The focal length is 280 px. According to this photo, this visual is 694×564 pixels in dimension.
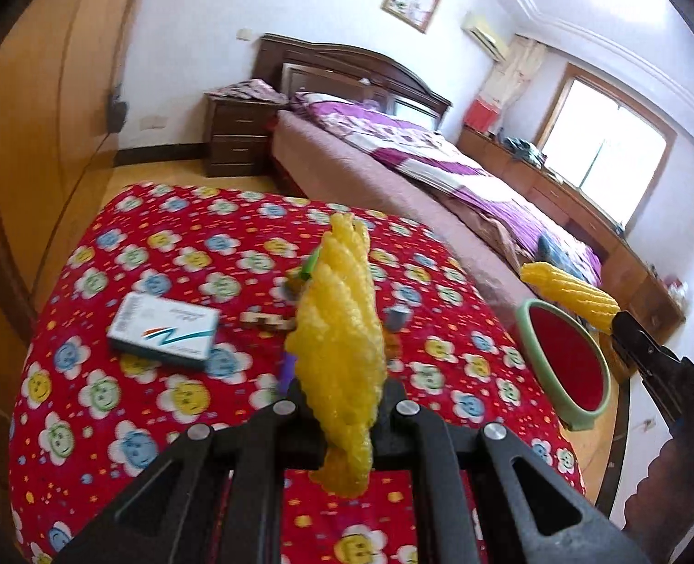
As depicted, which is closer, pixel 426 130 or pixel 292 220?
pixel 292 220

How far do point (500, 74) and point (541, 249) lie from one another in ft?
10.545

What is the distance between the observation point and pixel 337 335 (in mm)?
74

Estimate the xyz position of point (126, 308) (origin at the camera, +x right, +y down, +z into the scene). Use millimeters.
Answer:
(-183, 22, 181)

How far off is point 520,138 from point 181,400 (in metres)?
3.853

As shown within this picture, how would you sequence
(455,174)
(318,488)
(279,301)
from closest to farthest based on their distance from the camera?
(318,488), (279,301), (455,174)

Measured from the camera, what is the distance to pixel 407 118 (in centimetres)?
235.1

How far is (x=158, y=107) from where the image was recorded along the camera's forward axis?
1261 millimetres

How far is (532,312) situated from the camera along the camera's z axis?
1.383 feet

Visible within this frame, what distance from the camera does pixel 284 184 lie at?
1.571 meters

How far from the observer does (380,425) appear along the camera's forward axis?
75mm

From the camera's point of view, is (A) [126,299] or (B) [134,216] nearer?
(A) [126,299]

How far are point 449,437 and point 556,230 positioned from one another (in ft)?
6.571

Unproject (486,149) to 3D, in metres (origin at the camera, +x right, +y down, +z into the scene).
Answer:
(1.656, -1.574, 2.792)

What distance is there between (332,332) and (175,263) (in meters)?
0.263

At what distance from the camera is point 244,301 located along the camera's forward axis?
0.258 metres

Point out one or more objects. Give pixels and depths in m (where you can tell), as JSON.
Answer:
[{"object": "cloth", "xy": [124, 391], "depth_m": 0.151}, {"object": "counter", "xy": [124, 414], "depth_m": 0.139}, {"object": "box", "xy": [163, 330], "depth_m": 0.183}, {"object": "foam nets", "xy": [338, 327]}]

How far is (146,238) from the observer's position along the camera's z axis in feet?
0.890
